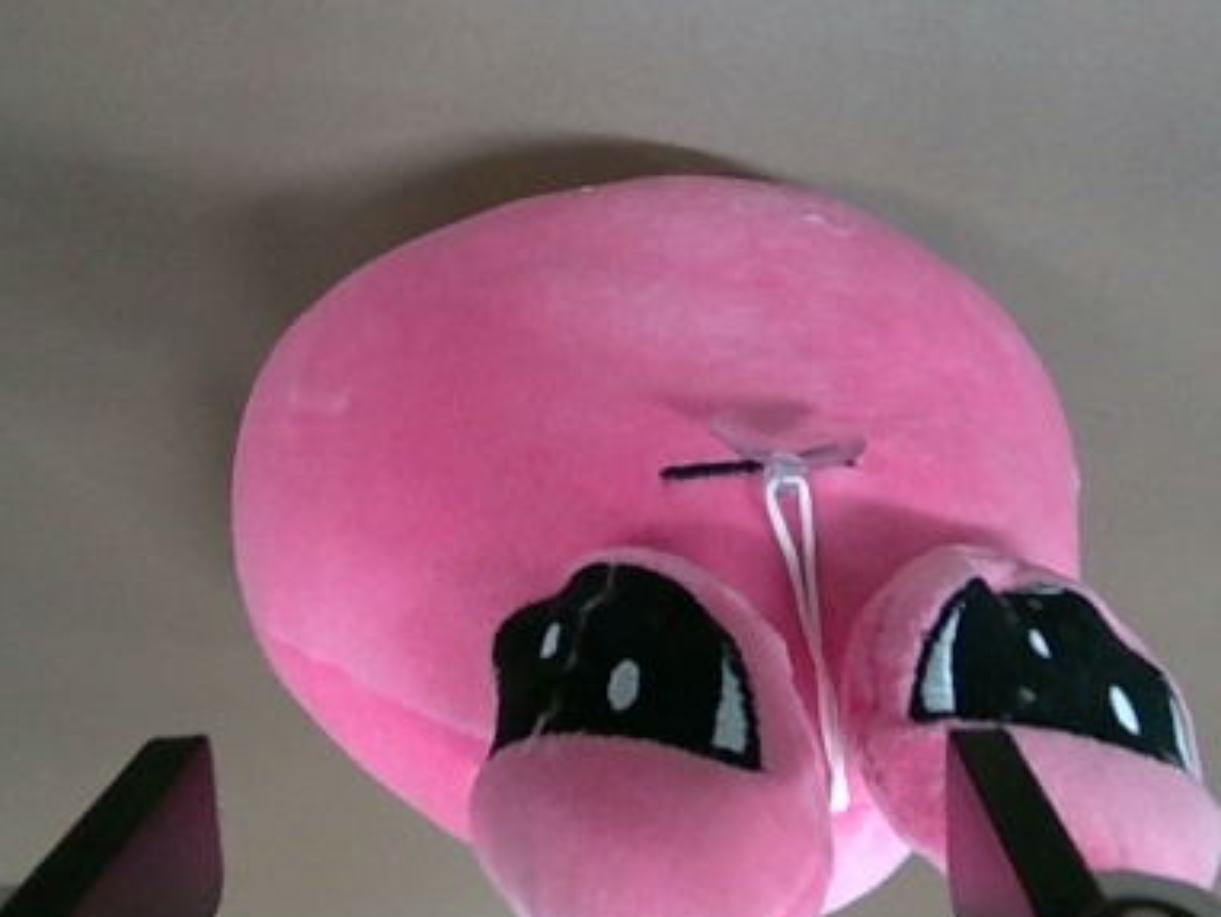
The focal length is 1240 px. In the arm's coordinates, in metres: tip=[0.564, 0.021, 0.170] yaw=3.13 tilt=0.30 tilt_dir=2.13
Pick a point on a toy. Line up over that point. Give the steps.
Toy: at (653, 493)
Going straight down, the gripper lands at: (584, 755)
Gap right in the picture ≈ 0.018 m
Gap up in the picture ≈ 0.012 m
Picture right, in the arm's axes = (cos(yaw), sin(yaw)) = (cos(3.13), sin(3.13)) = (-1.000, 0.012)
Picture up, in the arm's axes = (-sin(yaw), cos(yaw)) = (-0.012, -1.000)
Move = gap right × picture right + gap up × picture up = 0.018 × (-1.000, 0.012) + 0.012 × (-0.012, -1.000) = (-0.018, -0.012) m
Target = tip + move = (0.564, 0.021) + (-0.018, -0.012) = (0.546, 0.009) m
Length of the move = √((-0.018)² + (-0.012)²) = 0.022 m
Lined up already (within 0.02 m)? 0.022 ≥ 0.02, so no
